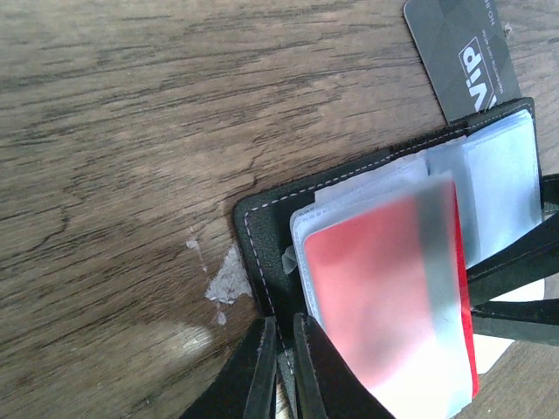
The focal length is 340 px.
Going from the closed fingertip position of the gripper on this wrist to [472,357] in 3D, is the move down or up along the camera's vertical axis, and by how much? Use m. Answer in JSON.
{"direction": "down", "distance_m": 0.018}

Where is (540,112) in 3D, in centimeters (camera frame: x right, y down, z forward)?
(13.0, -5.1, 17.1)

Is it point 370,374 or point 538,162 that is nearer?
point 370,374

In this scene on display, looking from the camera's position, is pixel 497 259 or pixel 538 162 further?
pixel 538 162

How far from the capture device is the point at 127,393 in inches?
3.15

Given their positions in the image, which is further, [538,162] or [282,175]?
[538,162]

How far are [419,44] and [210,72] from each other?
0.080 meters

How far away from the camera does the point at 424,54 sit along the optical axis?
122 mm

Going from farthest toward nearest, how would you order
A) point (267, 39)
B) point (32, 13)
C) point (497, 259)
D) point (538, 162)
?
point (538, 162)
point (497, 259)
point (267, 39)
point (32, 13)

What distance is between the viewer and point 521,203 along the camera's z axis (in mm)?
143

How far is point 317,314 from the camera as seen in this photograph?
94 mm

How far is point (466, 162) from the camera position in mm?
121

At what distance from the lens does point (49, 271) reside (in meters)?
0.070

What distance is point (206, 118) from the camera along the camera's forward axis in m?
0.084

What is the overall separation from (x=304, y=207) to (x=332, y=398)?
2.01 inches

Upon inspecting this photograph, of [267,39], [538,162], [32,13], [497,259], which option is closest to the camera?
[32,13]

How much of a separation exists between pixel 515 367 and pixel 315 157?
0.174 metres

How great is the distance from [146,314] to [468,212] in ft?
0.364

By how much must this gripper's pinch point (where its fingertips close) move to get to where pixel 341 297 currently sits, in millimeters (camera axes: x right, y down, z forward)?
(16, -11, 1)

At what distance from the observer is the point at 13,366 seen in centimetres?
6.8

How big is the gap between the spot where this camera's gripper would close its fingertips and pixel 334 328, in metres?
0.014

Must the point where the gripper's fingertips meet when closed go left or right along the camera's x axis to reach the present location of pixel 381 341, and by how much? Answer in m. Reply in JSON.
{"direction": "right", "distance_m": 0.029}

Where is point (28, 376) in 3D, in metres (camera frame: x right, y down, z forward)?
(-0.052, 0.034, 0.070)

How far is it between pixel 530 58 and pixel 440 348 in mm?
144

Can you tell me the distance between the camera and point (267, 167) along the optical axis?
0.094 m

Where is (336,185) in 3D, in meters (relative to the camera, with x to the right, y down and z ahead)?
(0.016, -0.008, 0.099)
